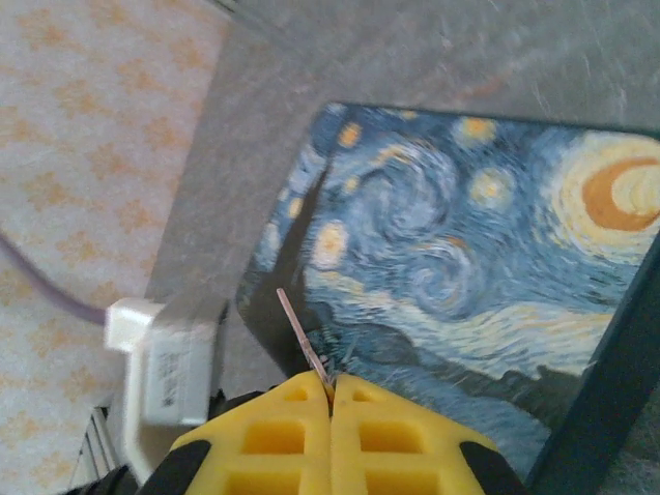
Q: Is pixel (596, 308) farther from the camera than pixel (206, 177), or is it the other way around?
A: pixel (206, 177)
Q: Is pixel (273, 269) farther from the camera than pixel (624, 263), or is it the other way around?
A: pixel (273, 269)
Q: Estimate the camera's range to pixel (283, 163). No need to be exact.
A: 39 centimetres
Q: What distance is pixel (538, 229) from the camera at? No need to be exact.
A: 12 centimetres
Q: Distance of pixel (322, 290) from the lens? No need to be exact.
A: 18 centimetres
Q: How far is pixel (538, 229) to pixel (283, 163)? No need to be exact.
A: 31 centimetres
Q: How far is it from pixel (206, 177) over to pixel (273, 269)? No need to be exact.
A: 37 centimetres
